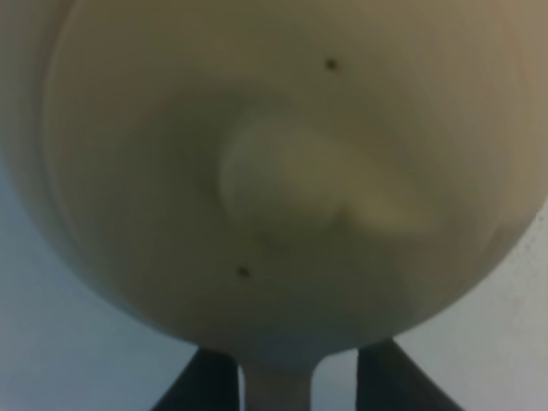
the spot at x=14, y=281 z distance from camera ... 17.9 centimeters.
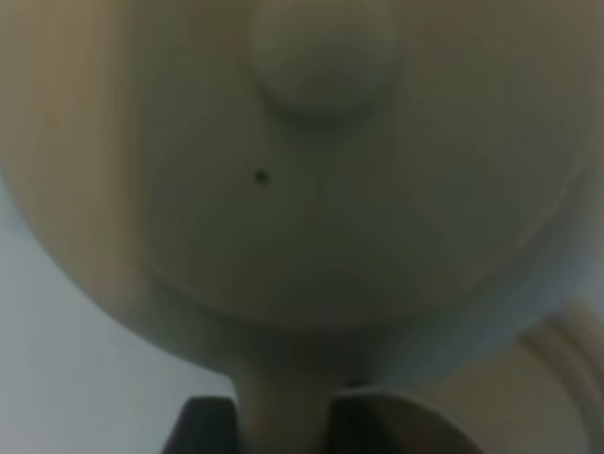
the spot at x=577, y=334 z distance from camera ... 21.8 centimeters.
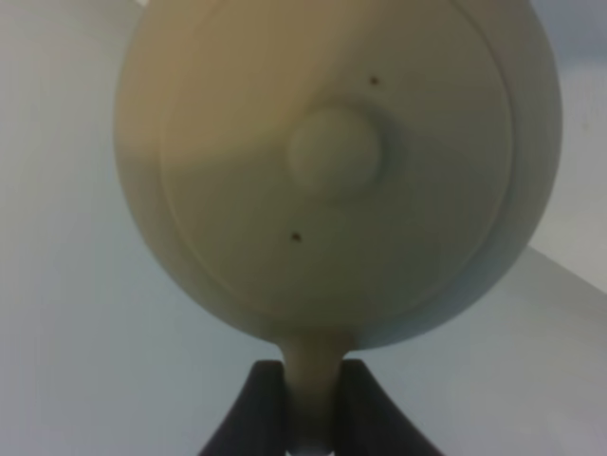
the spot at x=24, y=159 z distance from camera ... 37.9 centimeters.
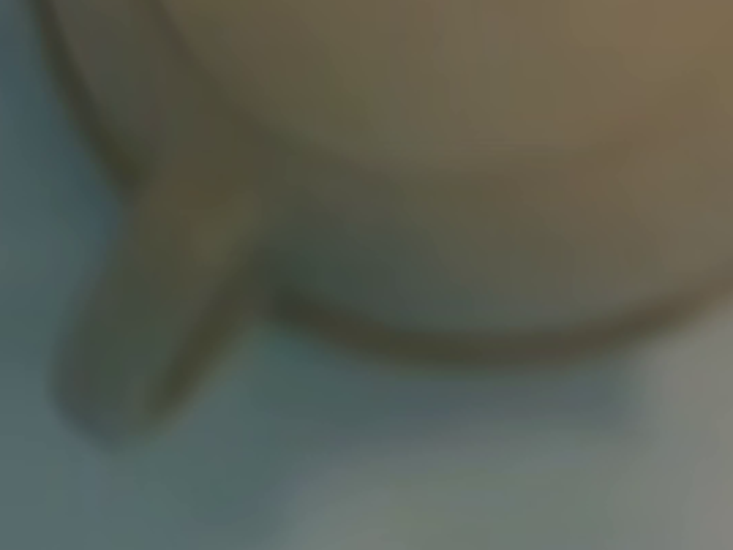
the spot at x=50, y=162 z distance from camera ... 23.0 centimeters.
